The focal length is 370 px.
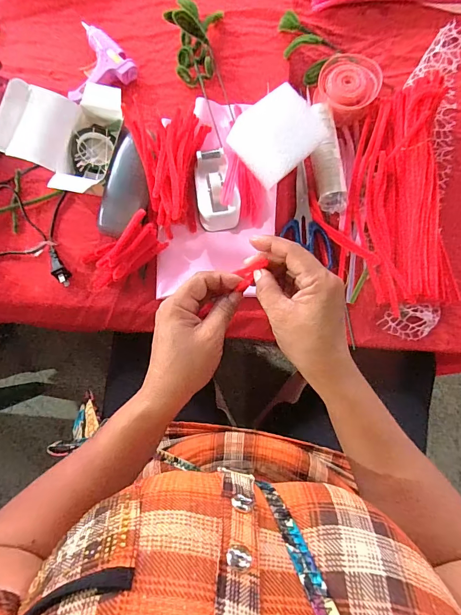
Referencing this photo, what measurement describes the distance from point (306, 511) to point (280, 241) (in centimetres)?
20.0

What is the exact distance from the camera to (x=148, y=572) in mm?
183

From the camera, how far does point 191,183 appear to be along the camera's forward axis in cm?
49.5

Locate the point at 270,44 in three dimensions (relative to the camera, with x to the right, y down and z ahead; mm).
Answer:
(60, -398, 570)

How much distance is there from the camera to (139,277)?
0.49 metres

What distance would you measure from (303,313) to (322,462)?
23.8cm

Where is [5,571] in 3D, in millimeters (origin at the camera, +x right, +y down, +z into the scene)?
(-165, 194, 260)

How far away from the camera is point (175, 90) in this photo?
55.0 centimetres

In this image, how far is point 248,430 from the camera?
454 millimetres

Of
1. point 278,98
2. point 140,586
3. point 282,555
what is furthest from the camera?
point 278,98

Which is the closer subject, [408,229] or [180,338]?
[180,338]

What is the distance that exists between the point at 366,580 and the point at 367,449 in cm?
12.4

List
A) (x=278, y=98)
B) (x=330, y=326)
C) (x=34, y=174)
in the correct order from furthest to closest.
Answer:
1. (x=34, y=174)
2. (x=278, y=98)
3. (x=330, y=326)

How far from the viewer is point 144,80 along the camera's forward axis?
55.3cm

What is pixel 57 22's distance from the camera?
1.923 ft

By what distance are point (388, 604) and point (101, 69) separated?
0.66 metres

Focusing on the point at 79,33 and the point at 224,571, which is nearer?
the point at 224,571

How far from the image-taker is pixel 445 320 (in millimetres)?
485

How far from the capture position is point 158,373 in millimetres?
298

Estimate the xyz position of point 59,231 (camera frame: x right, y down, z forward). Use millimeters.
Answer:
(-236, -104, 506)

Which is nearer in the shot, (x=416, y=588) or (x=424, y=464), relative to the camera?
(x=416, y=588)

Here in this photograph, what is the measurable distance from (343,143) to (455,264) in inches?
9.17
